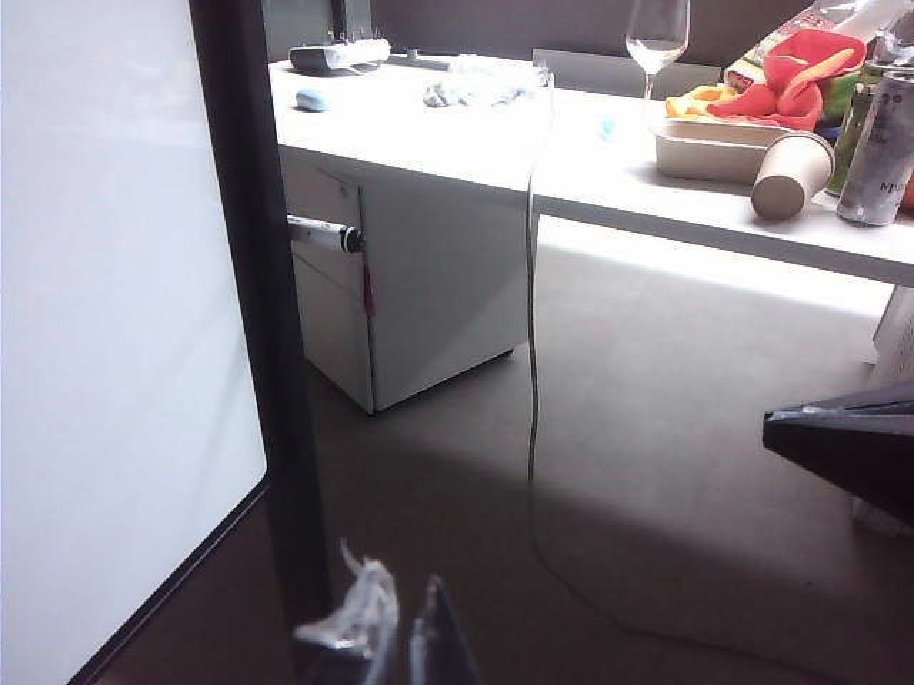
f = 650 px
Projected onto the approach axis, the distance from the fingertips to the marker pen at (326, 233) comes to 32 cm.
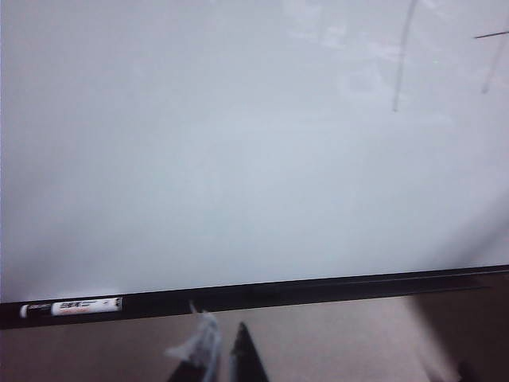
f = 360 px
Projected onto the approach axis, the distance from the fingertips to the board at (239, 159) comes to 28 cm.
